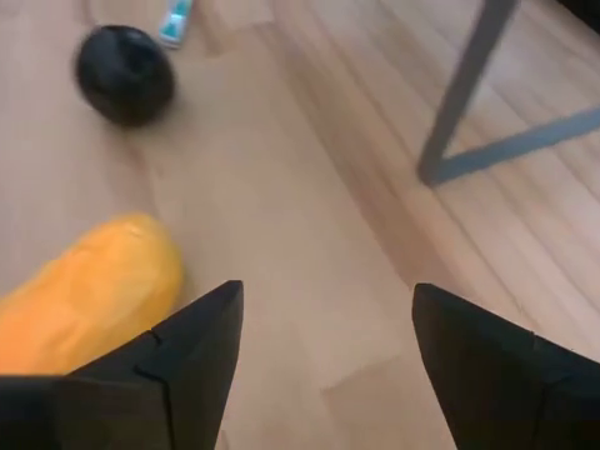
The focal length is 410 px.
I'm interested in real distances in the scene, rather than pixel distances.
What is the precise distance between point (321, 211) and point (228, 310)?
15.5cm

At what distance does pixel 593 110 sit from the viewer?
0.964 feet

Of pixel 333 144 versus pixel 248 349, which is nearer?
pixel 248 349

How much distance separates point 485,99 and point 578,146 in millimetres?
69

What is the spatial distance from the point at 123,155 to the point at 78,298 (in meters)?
0.121

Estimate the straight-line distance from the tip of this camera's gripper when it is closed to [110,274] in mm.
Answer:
104

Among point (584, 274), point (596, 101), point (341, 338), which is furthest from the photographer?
point (596, 101)

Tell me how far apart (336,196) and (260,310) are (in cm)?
8.3

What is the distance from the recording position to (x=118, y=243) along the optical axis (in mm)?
175

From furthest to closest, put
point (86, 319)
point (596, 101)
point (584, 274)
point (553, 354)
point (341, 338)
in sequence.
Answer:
point (596, 101)
point (584, 274)
point (341, 338)
point (86, 319)
point (553, 354)

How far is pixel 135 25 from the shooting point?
0.315 metres

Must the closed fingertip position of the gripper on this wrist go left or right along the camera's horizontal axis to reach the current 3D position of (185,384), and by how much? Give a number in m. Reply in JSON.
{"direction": "left", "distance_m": 0.029}

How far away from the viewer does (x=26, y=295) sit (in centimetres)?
15.7

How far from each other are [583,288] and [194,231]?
0.217 m

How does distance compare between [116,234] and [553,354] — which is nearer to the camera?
[553,354]

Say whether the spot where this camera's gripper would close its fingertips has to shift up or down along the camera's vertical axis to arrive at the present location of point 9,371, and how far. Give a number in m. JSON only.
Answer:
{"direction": "down", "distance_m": 0.032}

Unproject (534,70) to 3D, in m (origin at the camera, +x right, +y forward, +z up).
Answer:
(0.183, 0.314, 0.120)

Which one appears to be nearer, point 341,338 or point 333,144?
point 341,338

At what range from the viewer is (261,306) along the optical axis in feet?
0.677

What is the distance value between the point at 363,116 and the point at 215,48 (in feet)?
0.414

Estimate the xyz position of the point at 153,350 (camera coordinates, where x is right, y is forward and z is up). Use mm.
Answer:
(-24, 66, -21)

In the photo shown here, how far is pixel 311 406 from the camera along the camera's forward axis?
0.604 ft

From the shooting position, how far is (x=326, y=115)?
277 millimetres

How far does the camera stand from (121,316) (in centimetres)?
16.0

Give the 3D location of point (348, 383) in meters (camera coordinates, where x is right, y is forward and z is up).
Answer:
(0.023, 0.190, -0.075)

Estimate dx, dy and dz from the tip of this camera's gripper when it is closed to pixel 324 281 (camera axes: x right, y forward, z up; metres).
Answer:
(0.003, 0.106, -0.011)

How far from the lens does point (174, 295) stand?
185 millimetres
